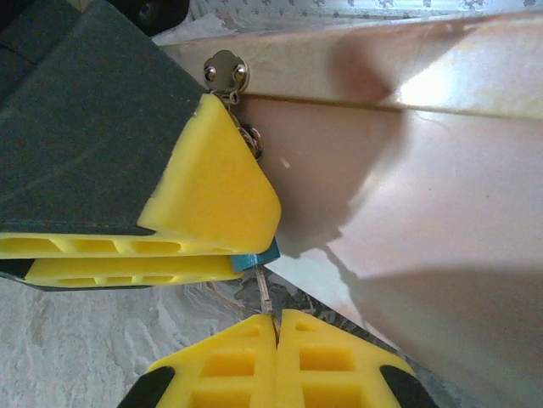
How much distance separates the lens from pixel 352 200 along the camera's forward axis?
0.08 meters

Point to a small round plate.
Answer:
[222,70]

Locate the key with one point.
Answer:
(264, 296)

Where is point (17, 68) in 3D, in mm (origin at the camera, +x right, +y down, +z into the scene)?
(-48, -25, 61)

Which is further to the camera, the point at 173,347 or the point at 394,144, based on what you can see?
the point at 173,347

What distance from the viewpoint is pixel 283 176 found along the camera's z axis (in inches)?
3.84

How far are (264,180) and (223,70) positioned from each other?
3.6 centimetres

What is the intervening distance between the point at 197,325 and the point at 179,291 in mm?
29

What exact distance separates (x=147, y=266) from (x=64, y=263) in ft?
0.07

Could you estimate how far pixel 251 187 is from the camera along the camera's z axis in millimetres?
82

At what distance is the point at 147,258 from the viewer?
0.325 ft

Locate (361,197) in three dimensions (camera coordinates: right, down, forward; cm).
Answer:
(2.1, -0.2, 8.0)

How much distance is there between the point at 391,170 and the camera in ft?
0.23

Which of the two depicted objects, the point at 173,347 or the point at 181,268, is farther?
the point at 173,347

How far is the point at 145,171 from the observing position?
0.06 meters

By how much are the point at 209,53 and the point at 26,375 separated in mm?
219

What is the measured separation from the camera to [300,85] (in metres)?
0.08

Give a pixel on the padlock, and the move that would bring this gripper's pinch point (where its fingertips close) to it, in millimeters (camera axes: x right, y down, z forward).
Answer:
[259,255], offset (-5, -21, -1)

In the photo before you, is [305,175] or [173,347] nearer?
[305,175]

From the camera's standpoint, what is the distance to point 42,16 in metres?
0.07
